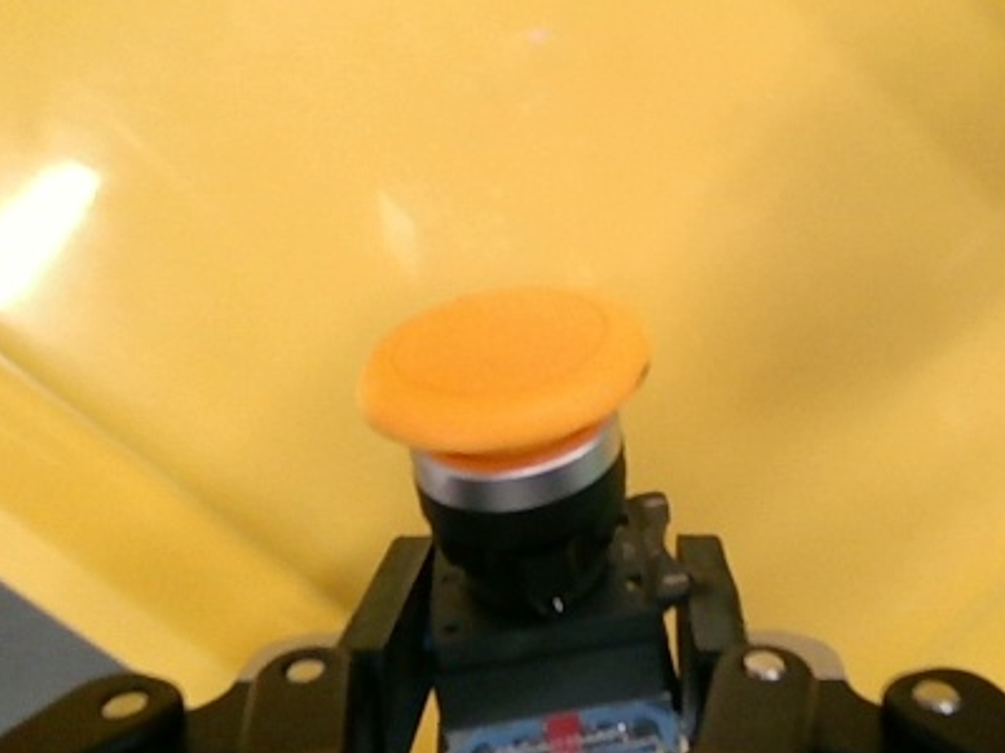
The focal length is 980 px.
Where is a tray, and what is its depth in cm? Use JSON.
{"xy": [255, 8], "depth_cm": 21.4}
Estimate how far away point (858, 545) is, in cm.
25.2
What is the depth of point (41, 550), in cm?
21.1
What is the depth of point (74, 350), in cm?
23.1
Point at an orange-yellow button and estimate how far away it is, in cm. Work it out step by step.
Position in the image: (496, 372)
Opposite edges: (365, 371), (644, 371)
Size in the image = 644 - 365 = 279 px
True size ≈ 4.0 cm
Distance = focal length · true size / size in the image = 980 · 4.0 / 279 = 14.1 cm
